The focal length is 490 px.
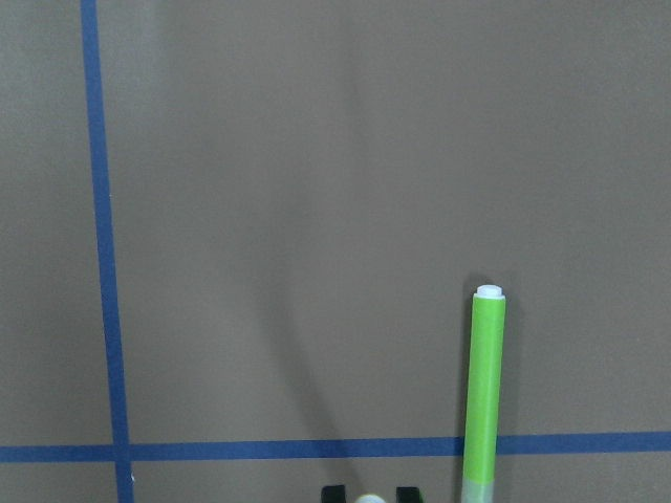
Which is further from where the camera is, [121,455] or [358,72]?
[121,455]

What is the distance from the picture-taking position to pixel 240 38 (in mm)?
268

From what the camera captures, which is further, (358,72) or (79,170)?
(79,170)

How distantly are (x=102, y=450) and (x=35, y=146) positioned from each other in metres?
0.183

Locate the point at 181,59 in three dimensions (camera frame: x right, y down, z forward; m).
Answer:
(-0.086, -0.109, 0.273)

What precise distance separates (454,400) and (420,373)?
0.022 metres

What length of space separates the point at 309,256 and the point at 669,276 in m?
0.182

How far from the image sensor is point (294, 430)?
268 millimetres

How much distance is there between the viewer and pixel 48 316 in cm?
28.7

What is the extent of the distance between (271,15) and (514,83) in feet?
0.443

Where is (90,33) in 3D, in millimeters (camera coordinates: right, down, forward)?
(-141, -127, 280)

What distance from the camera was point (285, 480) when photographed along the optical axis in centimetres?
26.9

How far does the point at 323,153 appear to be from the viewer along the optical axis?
26.3cm

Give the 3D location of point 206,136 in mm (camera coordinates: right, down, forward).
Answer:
(-72, -65, 272)

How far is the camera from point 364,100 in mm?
260

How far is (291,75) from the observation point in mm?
265

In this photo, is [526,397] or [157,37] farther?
[157,37]

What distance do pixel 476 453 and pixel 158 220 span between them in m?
0.211

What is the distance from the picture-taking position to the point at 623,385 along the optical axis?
24.5cm

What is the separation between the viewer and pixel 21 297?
289 millimetres

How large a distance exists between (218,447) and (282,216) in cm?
13.5
